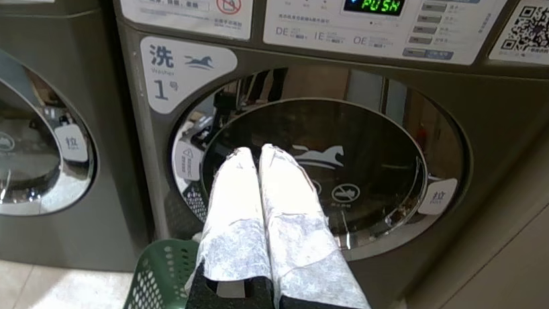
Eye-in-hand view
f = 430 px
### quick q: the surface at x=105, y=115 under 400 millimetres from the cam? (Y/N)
N

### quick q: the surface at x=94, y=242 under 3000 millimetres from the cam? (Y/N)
Y

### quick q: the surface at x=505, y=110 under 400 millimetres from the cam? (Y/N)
N

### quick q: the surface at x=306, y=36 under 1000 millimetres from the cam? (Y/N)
Y

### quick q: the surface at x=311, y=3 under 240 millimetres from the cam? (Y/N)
N

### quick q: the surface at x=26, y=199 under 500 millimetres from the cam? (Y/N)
N

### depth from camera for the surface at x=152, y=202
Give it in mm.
992

